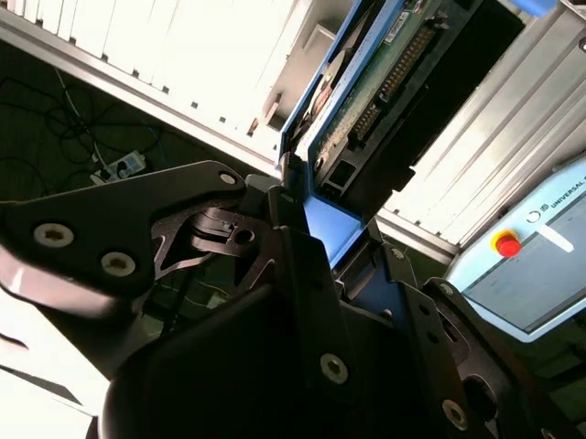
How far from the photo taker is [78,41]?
0.433 meters

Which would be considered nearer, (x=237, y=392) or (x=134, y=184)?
(x=237, y=392)

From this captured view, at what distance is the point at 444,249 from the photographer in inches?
22.26

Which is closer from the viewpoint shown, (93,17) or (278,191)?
(278,191)

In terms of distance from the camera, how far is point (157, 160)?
4.639ft

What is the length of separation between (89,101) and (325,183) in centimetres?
145.3

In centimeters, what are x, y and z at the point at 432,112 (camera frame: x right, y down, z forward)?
(4.5, -3.4, 11.4)

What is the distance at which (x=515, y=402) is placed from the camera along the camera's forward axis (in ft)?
0.298

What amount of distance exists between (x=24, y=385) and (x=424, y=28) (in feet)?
1.367

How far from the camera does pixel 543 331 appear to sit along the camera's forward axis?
603 mm

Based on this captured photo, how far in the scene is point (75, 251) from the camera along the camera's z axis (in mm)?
66

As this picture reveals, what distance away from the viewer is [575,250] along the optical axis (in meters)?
0.517

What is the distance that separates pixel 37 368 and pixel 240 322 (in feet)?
0.144

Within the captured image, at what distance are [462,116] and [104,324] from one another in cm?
49.3

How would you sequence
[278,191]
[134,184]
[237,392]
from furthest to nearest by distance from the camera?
[278,191] → [134,184] → [237,392]

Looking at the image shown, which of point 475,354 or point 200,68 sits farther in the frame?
point 200,68

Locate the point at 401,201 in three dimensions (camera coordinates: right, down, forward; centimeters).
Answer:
(15.9, -2.3, 52.6)

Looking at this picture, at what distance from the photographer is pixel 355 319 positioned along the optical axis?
90mm

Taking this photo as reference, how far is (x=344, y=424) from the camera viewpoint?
0.064 metres

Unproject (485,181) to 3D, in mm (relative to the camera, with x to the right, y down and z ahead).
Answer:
(272, -51, 506)

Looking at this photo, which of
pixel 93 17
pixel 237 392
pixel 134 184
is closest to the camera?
pixel 237 392

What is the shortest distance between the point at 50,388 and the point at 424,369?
0.379m

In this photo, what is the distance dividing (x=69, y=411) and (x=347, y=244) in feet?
1.160
